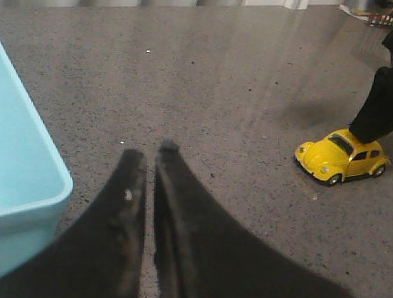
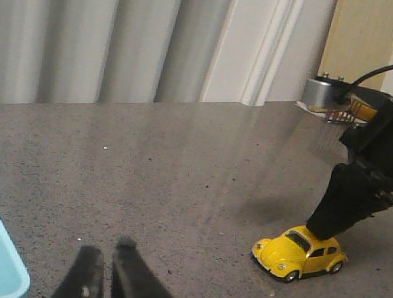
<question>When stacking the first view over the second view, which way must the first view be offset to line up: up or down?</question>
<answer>Down</answer>
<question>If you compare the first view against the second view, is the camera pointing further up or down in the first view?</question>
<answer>Down</answer>
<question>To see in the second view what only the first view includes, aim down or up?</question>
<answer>Down</answer>
